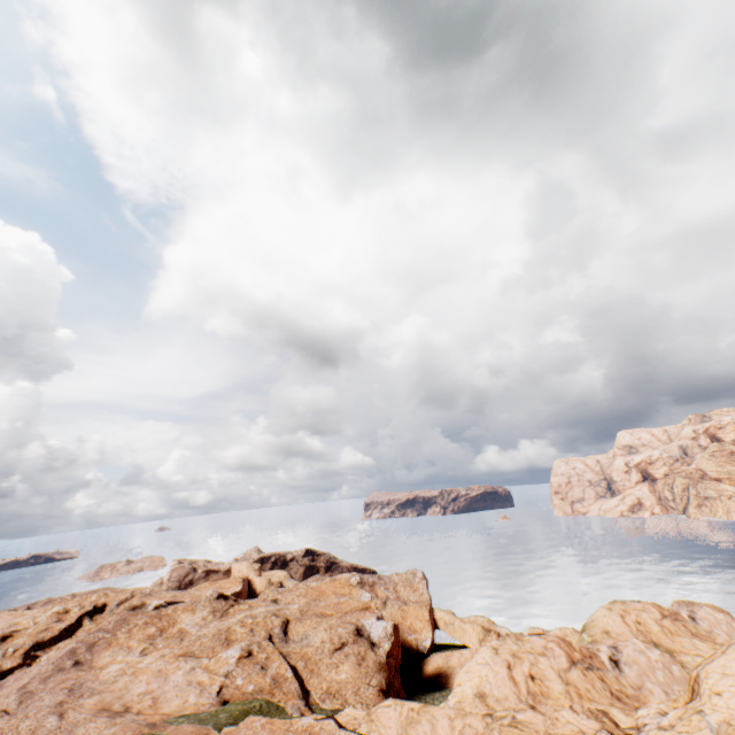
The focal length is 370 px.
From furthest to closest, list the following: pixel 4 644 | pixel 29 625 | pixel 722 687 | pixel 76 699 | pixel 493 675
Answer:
pixel 29 625
pixel 4 644
pixel 76 699
pixel 493 675
pixel 722 687

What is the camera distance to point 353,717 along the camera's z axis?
948 inches

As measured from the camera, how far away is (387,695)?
31703 millimetres

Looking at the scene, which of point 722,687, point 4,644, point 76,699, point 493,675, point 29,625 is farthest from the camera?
point 29,625

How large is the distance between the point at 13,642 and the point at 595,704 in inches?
2793

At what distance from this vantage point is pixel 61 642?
50562mm

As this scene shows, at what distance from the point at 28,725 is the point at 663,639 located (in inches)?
2246

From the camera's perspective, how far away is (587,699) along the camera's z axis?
24.2m

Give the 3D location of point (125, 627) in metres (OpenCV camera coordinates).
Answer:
(-30.73, 33.07, 46.72)

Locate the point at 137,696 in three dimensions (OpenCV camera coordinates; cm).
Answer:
(-1886, 2694, 3009)

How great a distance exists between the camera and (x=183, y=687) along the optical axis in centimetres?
3108

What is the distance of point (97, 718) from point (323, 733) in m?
18.3

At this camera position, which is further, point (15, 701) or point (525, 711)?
point (15, 701)

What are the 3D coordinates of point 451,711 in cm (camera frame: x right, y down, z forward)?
(502, 2044, 2184)

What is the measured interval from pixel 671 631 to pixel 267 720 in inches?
1720

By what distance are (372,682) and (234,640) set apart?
15.5 meters

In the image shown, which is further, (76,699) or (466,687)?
(76,699)

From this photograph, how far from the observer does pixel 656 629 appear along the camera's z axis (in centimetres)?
4031

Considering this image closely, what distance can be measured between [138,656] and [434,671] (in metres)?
32.5

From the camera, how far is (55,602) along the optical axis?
74.8 metres

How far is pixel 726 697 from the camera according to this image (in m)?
19.5

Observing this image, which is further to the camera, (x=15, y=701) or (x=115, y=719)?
(x=15, y=701)

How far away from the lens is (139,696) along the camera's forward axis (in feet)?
98.7
